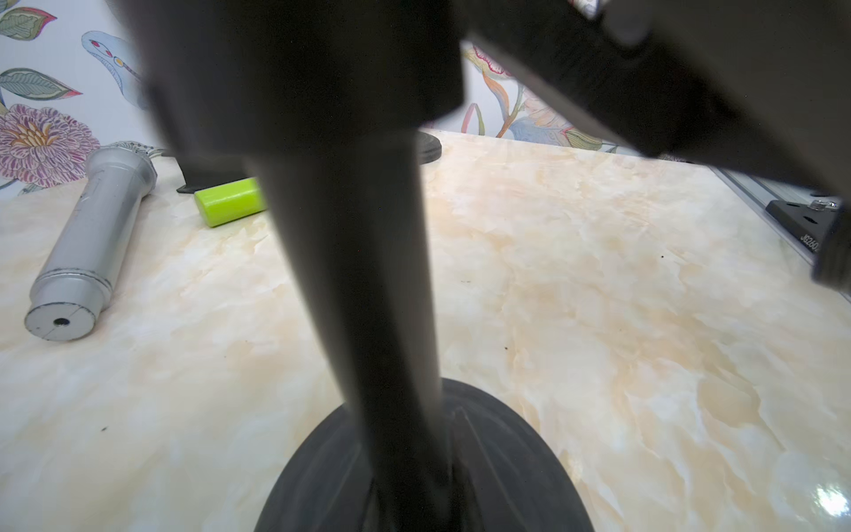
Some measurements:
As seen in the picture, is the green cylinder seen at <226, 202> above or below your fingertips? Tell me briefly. In the picture, the green cylinder seen at <226, 202> is above the fingertips.
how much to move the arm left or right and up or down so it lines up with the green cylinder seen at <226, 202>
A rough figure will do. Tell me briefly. Correction is 17 cm left and 1 cm up.
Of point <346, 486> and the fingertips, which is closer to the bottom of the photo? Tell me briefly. Point <346, 486> is closer to the bottom edge than the fingertips.
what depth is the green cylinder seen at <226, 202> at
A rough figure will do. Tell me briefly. 26 cm.
